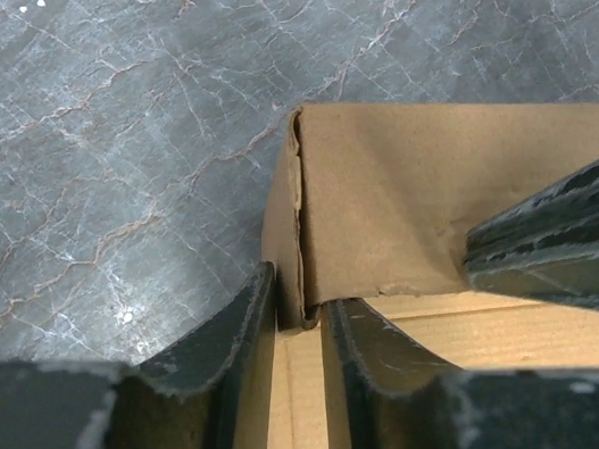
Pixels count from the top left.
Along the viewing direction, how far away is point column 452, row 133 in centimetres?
12.3cm.
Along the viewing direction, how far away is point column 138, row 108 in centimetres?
20.1cm.
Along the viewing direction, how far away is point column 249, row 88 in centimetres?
20.8cm.
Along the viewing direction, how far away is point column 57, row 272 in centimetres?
19.2cm.
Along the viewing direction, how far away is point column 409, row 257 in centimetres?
11.5cm.
